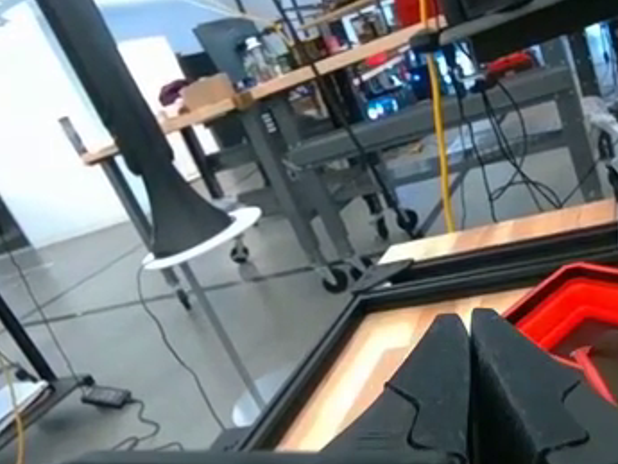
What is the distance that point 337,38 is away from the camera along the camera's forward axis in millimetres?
2391

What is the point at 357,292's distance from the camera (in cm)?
66.3

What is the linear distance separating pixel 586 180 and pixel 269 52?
54.62 inches

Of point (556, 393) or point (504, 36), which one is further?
point (504, 36)

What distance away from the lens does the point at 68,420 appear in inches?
105.81

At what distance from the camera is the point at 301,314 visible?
2.67 m

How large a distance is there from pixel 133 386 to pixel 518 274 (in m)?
2.49

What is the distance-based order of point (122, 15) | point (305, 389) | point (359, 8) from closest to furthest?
point (305, 389) < point (359, 8) < point (122, 15)

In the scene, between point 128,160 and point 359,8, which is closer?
point 128,160

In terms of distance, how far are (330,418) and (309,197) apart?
7.281 feet

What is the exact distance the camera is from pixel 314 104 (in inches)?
104.53

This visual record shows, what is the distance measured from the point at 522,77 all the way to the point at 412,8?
445mm

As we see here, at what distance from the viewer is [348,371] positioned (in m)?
0.55

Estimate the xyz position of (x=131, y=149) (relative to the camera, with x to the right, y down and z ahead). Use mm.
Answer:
(-505, -241, 1819)

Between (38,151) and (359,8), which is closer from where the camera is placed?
(359,8)

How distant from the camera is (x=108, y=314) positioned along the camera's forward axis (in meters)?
3.96

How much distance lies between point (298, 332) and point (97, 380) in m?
1.09

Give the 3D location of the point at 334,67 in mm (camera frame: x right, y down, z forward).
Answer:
(104, -633, 2251)

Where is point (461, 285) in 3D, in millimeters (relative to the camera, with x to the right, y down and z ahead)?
(156, 55, 578)

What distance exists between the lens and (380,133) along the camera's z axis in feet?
7.83

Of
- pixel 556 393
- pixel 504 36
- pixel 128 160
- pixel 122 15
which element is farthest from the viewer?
pixel 122 15

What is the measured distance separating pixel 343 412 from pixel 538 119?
1852mm

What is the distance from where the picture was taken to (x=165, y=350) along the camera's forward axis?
297.5 centimetres
